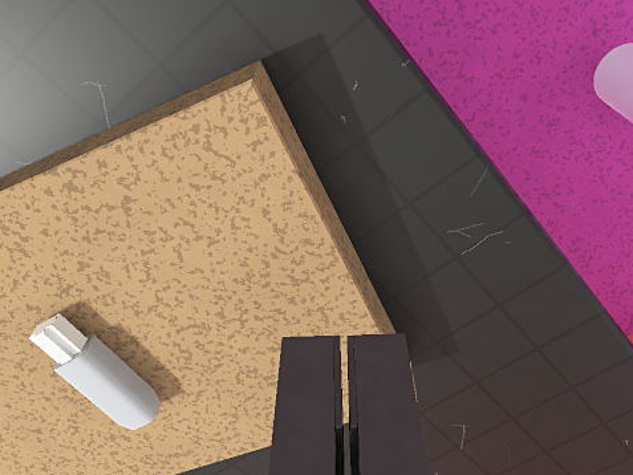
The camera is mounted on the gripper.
(1) In this picture, how far from the camera is the spot at pixel (x=623, y=458)?
a) 20.4cm
b) 29.1cm
c) 41.5cm
Solution: b) 29.1cm
(2) The spot at pixel (x=323, y=239) from the plug located at (x=97, y=373), distance?
a) 5.0cm
b) 9.9cm
Solution: b) 9.9cm
(3) which one closer to camera, the spot at pixel (x=503, y=157) or the box located at (x=140, y=270)?
a) the spot at pixel (x=503, y=157)
b) the box located at (x=140, y=270)
Solution: b) the box located at (x=140, y=270)
(4) Estimate depth: the plug located at (x=97, y=373).
a) 21.3cm
b) 6.0cm
c) 3.2cm
d) 11.3cm
Solution: a) 21.3cm
(5) Any idea how far the spot at pixel (x=585, y=463) is from the box located at (x=140, y=270)?
a) 48.5cm
b) 95.0cm
c) 24.8cm
Solution: c) 24.8cm
(6) The spot at pixel (x=377, y=299) and the spot at pixel (x=585, y=463): how much farther off is the second one?
a) 12.8cm
b) 5.9cm
Solution: b) 5.9cm
